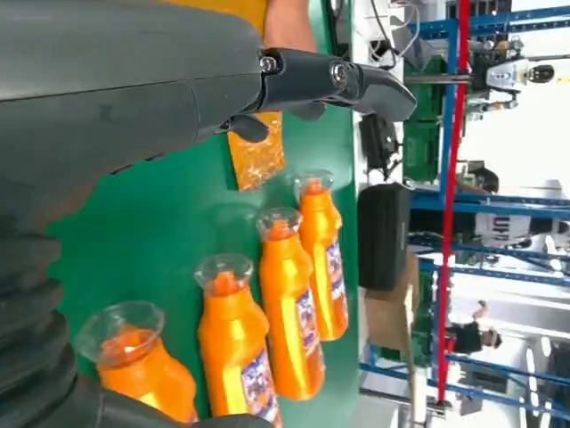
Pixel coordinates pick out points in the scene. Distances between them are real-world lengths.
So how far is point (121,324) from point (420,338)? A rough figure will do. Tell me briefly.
Best guess: 2841 millimetres.
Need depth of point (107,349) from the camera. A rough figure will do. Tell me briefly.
Point (107,349) sits about 295 millimetres away.
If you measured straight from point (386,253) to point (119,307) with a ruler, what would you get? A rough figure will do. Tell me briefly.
About 708 millimetres apart.
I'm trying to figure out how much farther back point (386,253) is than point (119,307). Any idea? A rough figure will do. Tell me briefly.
by 593 millimetres
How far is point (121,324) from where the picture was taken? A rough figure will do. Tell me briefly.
312 millimetres from the camera.
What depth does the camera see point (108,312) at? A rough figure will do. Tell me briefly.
I'd estimate 321 millimetres.
